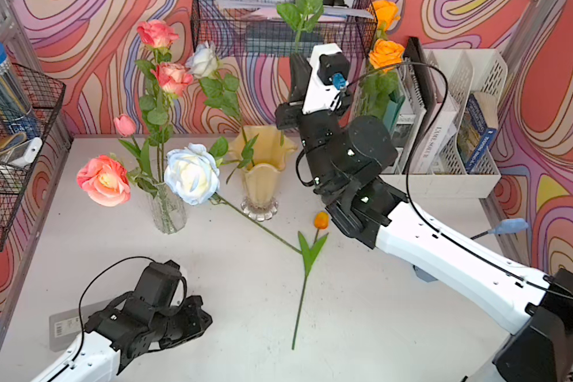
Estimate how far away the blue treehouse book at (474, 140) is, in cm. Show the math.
Edge pixels: (465, 171), (484, 108)
Physical span ≈ 16.0 cm
Span in the image = √((484 − 465)² + (171 − 108)²) = 66 px
Focal length ≈ 420 px
Depth = focal length × physical span / span in the image = 420 × 16.0 / 66 = 101.8 cm
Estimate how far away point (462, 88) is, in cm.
105.1
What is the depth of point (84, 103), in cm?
117.5
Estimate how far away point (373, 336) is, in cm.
87.0
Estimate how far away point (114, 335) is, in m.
0.587
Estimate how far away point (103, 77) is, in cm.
111.6
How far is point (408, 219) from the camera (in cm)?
52.3
